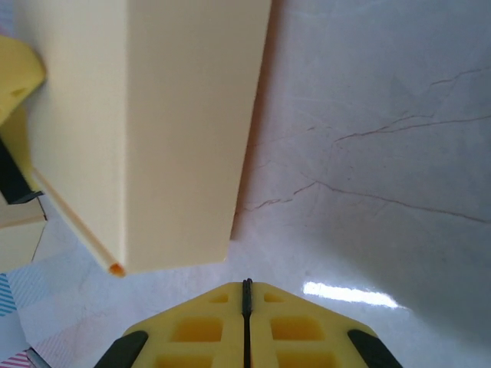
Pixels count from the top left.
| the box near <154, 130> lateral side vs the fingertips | Left |
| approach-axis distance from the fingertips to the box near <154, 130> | 19 mm |
